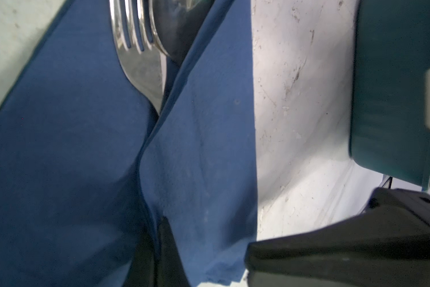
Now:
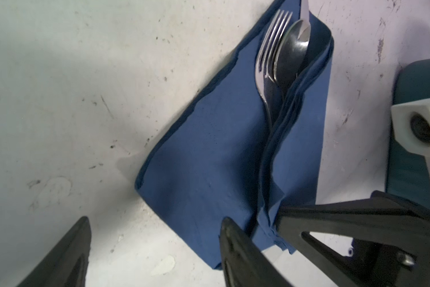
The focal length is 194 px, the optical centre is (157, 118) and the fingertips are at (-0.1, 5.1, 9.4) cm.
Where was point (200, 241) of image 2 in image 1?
out of view
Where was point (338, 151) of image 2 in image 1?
[291, 118]
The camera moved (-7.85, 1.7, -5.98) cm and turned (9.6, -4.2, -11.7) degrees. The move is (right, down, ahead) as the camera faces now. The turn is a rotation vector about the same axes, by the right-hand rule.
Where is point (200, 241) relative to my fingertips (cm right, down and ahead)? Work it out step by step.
In image 1: out of view, so can't triangulate
Depth by eye ~ 13.4 cm
Right of the camera ~ 3.0 cm
Down from the camera ~ 7.9 cm
From the fingertips = (right, down, depth) - fingertips = (3.0, 7.9, 13.4) - (-0.1, 5.1, 9.4) = (3.1, 2.8, 4.0) cm
Would closing now pinch that exact spot? no
